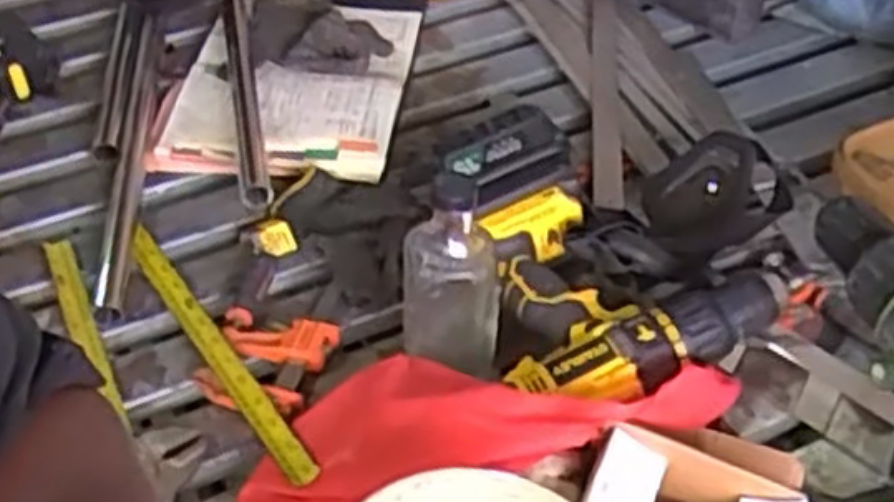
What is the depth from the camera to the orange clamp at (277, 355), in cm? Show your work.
Edge pixels: (220, 328), (339, 346)
True size across the line of sight ≈ 8.9 cm
Size in the image = sqrt((339 - 220)^2 + (346 - 328)^2) = 120 px
Focal length ≈ 1160 px
Distance = focal length * true size / size in the image = 1160 * 8.9 / 120 = 86.0 cm
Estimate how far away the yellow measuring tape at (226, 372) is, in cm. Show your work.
Edge pixels: (132, 240), (311, 482)
True size across the line of sight ≈ 22.4 cm
Size in the image = sqrt((311 - 132)^2 + (482 - 240)^2) = 301 px
Distance = focal length * true size / size in the image = 1160 * 22.4 / 301 = 86.3 cm
